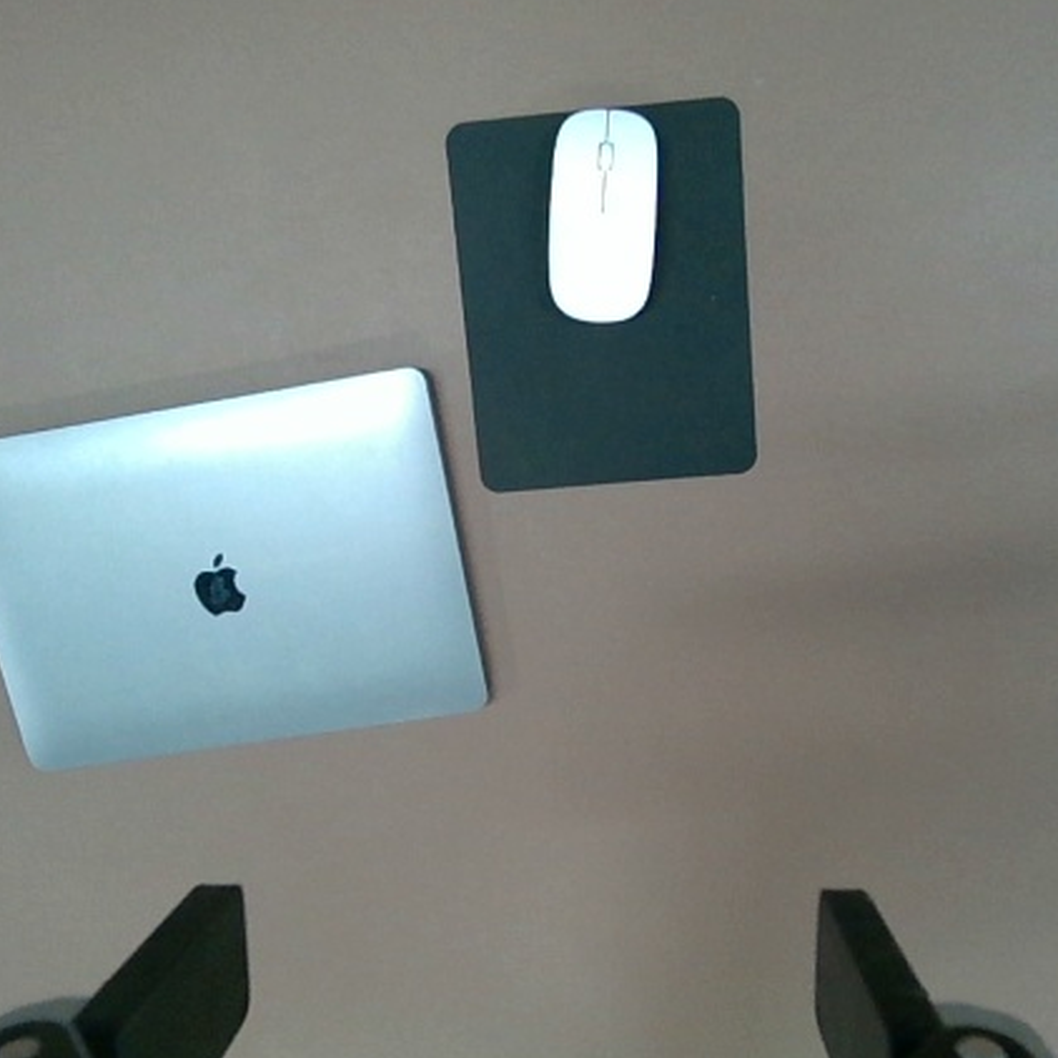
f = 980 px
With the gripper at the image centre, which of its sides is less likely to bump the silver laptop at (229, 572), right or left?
Right.
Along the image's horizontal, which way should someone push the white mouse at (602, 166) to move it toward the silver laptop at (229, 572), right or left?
Left.
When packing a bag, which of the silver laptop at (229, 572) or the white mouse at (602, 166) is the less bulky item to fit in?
The white mouse.
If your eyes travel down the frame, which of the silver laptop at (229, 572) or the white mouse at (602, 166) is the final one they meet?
The silver laptop.
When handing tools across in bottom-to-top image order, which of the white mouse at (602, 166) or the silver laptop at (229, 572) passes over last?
The white mouse.
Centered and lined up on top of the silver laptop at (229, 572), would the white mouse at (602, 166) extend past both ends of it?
No.
